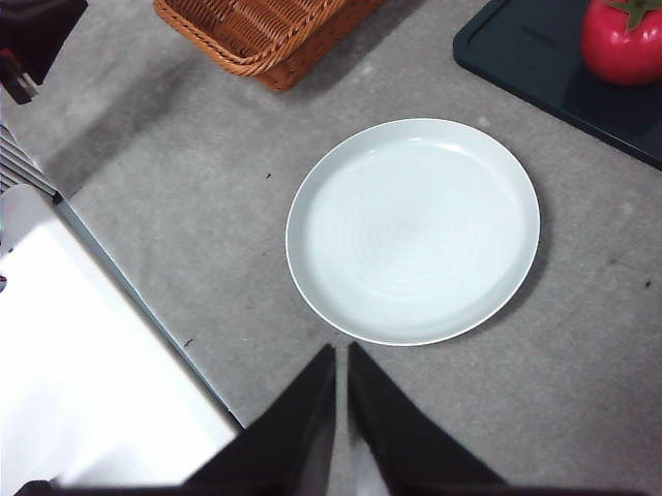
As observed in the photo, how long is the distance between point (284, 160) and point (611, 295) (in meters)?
0.276

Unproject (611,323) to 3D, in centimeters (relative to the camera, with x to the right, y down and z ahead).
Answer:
(17.3, 4.9, 29.7)

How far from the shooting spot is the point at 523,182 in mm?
334

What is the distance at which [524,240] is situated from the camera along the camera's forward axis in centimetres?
32.1

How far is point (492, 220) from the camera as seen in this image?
34.0cm

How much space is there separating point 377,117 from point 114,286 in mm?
276

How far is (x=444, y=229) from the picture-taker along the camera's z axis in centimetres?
34.8

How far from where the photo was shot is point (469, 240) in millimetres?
340

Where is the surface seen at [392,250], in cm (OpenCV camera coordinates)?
(4.0, 0.3, 35.2)

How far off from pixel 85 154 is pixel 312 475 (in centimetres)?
50.6

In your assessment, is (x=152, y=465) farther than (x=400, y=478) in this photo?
Yes

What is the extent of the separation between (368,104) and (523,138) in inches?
5.39

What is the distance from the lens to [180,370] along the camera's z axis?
1.193 ft

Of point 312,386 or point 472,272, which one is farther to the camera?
point 472,272

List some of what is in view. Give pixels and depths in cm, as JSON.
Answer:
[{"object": "tomato", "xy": [622, 39], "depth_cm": 31.7}, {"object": "tray", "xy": [538, 52], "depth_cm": 39.0}, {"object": "grey plate", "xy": [415, 227], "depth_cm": 35.5}]

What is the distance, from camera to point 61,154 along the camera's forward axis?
0.504 metres

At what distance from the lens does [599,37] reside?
1.070 feet

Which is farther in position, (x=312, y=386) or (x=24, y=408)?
(x=24, y=408)
